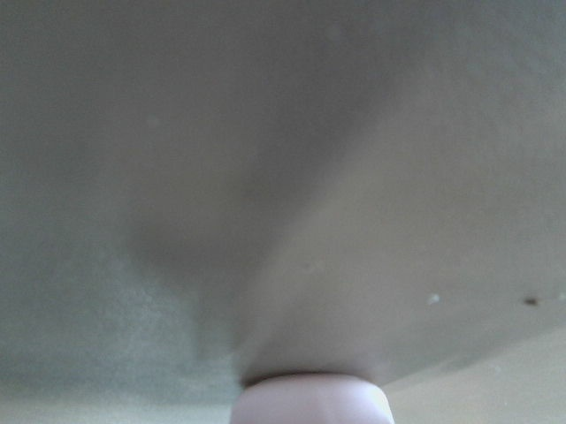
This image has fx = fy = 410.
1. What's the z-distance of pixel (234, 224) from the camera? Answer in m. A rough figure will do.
0.06 metres from the camera.
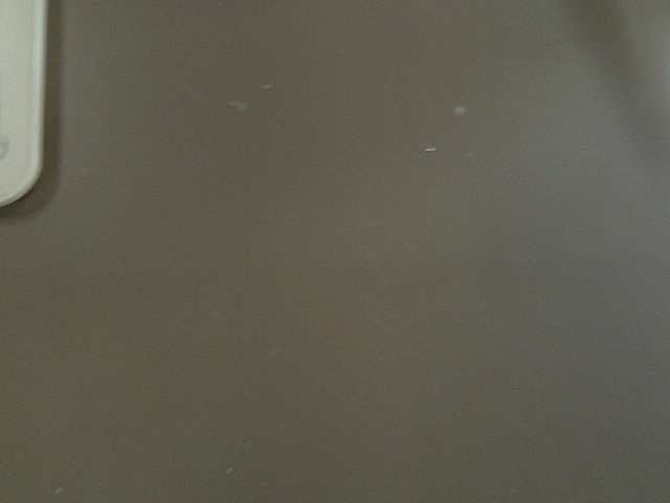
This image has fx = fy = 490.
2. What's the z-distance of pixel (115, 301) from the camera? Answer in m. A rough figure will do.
0.33 metres from the camera.
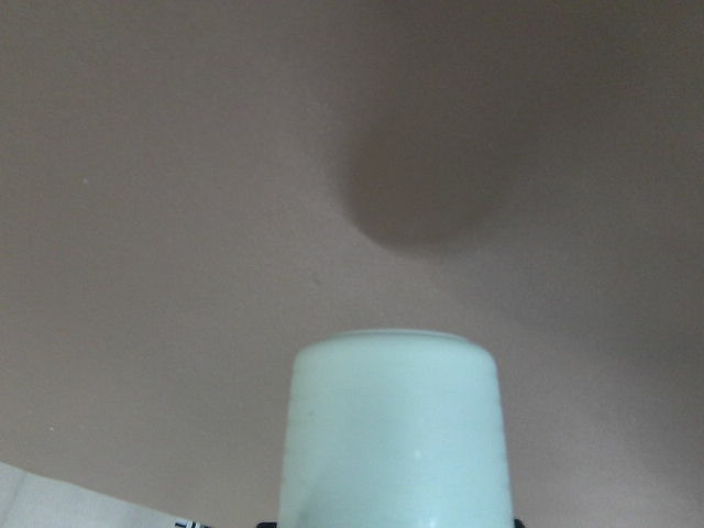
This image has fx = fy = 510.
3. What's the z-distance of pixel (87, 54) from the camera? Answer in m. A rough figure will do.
0.10 metres from the camera.
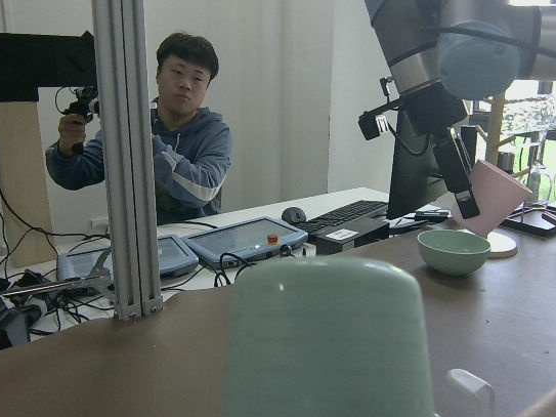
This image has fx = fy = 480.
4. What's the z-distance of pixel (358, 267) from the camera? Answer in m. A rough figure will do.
0.11 metres from the camera.
